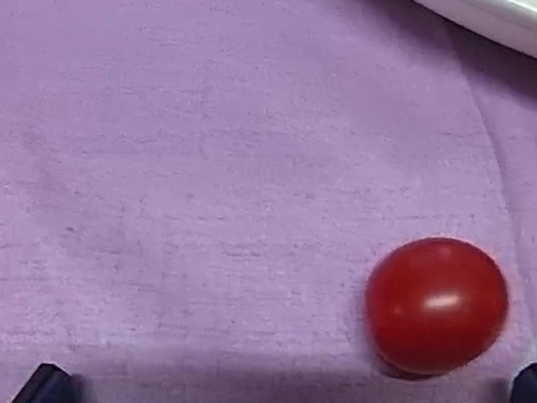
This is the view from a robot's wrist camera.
> One statement says the red tomato @ column 435, row 306 is right of the image centre; another says it is left. Which should be accepted, the second or the first?
The first.
> With the camera turning rightward, would whatever is at the centre of the current view leave the shot earlier or later than the red tomato @ column 435, row 306?
Earlier.
